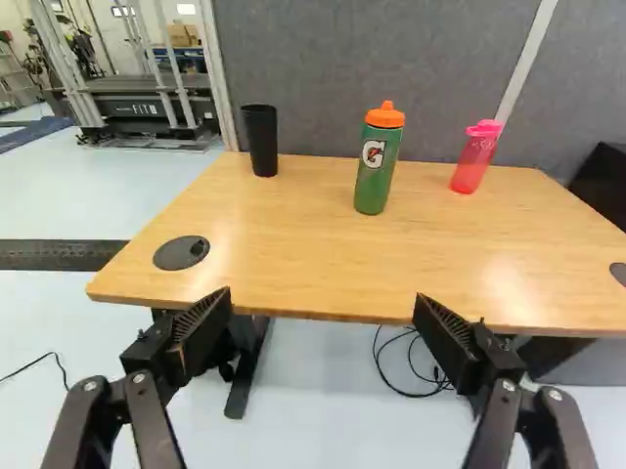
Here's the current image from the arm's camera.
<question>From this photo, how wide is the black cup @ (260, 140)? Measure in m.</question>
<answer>0.075</answer>
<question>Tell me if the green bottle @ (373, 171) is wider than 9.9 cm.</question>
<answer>no</answer>
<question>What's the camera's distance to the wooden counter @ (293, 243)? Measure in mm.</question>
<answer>433</answer>
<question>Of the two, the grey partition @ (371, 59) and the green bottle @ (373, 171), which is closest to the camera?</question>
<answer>green bottle</answer>
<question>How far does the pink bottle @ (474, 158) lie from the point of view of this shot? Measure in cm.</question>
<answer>54.9</answer>
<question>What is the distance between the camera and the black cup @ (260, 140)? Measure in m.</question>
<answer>0.571</answer>
